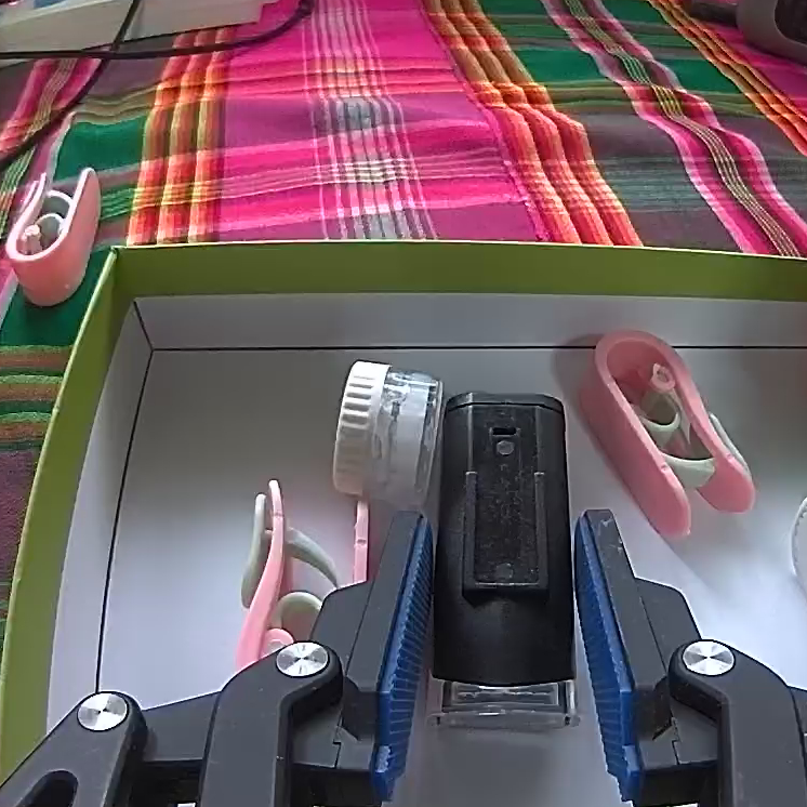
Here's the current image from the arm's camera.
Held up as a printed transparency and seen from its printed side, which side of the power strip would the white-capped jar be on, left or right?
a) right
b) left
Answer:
a
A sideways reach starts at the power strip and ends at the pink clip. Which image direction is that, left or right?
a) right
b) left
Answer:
a
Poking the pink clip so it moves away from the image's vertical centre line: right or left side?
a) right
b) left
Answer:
b
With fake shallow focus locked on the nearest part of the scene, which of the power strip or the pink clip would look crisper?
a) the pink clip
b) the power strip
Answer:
a
